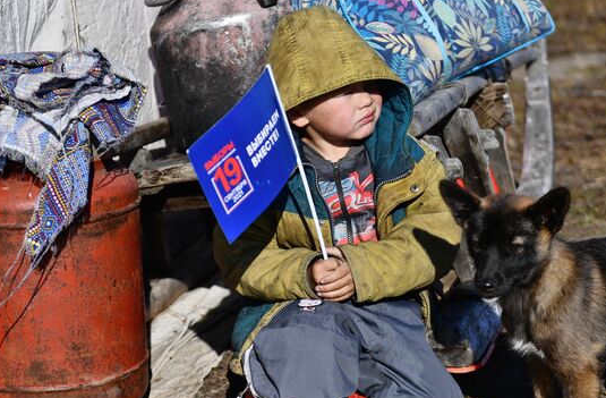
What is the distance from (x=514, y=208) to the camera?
3470 millimetres

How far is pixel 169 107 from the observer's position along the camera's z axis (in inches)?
189

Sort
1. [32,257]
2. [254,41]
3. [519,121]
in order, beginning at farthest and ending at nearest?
[519,121], [254,41], [32,257]

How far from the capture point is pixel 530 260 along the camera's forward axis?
3.51m

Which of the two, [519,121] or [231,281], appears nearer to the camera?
[231,281]

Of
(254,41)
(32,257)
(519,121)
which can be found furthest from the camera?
(519,121)

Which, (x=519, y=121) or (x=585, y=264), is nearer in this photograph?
(x=585, y=264)

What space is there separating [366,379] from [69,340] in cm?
116

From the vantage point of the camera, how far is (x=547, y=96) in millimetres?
6728

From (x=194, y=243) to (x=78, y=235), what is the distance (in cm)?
275

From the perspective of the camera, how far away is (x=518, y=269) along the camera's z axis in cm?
347

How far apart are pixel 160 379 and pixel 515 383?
65.9 inches

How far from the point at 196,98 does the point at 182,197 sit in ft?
1.74

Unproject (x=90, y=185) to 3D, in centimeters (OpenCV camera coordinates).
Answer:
(-82, -5, 370)

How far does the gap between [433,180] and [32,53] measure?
1664mm

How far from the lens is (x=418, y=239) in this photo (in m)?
3.68

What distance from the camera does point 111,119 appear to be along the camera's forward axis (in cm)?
373

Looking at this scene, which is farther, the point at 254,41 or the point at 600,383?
the point at 254,41

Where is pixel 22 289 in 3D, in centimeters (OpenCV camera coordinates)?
(-107, 34, 366)

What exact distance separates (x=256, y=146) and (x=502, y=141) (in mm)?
3112

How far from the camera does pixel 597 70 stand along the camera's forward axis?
12932mm

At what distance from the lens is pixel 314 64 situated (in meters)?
3.53

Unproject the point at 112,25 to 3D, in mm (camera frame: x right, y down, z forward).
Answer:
(-1024, -933, 5181)
